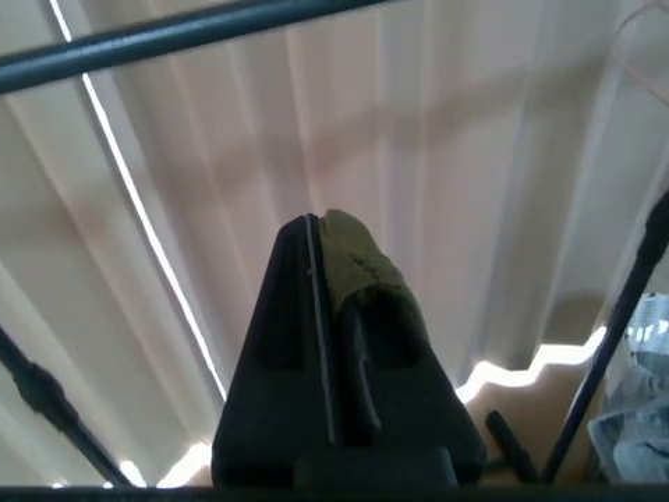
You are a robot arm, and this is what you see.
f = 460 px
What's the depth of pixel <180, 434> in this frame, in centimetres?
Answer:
106.9 centimetres.
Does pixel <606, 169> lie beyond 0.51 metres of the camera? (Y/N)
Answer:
Y.
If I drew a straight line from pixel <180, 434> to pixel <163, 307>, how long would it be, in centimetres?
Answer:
48.2 centimetres.
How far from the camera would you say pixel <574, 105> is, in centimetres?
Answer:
77.4 centimetres.
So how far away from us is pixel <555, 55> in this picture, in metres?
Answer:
0.705 metres.
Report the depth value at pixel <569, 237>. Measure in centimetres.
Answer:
97.5 centimetres.
